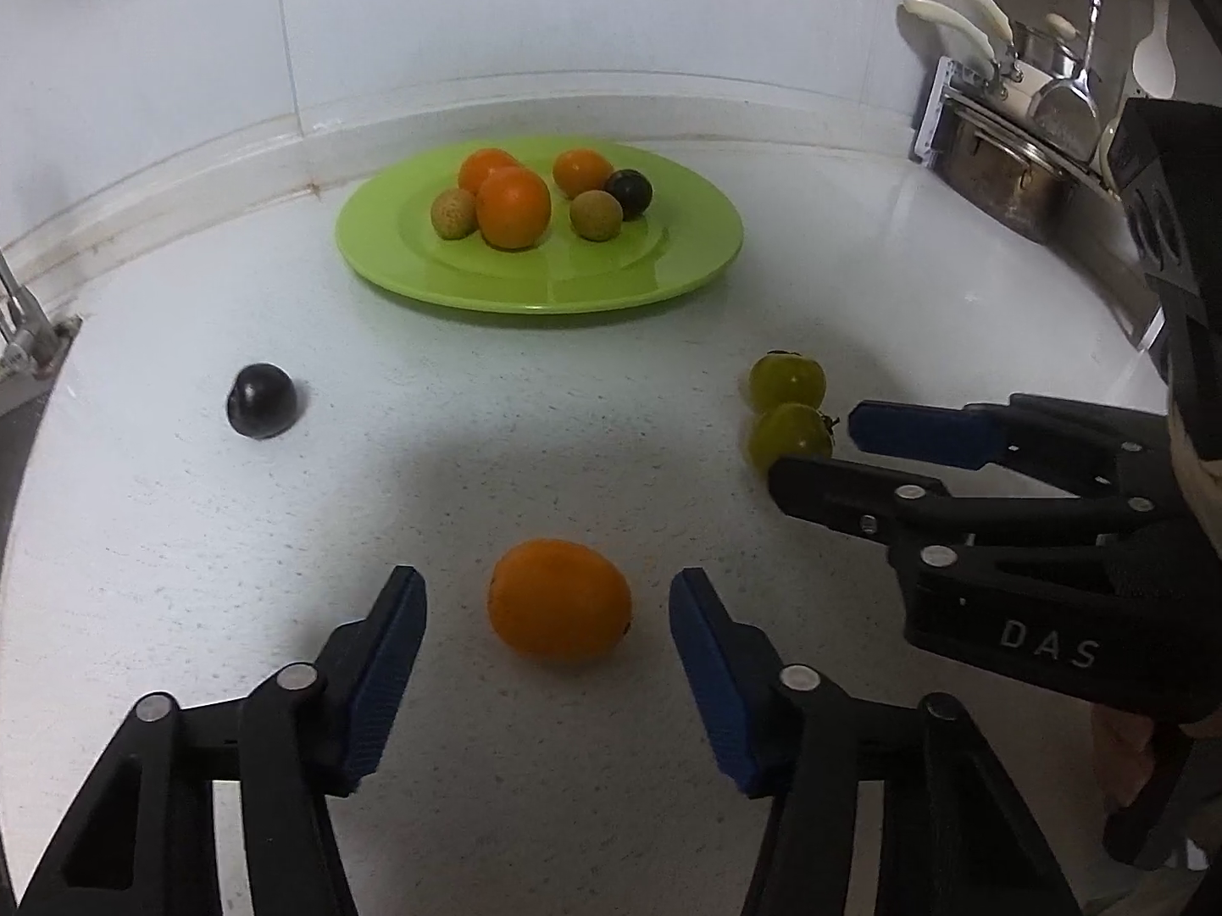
(1) will need to grip the orange fruit seen at 555,597, how wide is it
(Unit: cm) Number only.
Solution: 3.4
(2) Tell me the distance between the green plate seen at 663,253 and the orange fruit seen at 555,597. (Unit: cm) Number only.
Solution: 18.8
(3) Give me the range from the camera to the green plate seen at 663,253. (Unit: cm) Number only.
Solution: 24.2
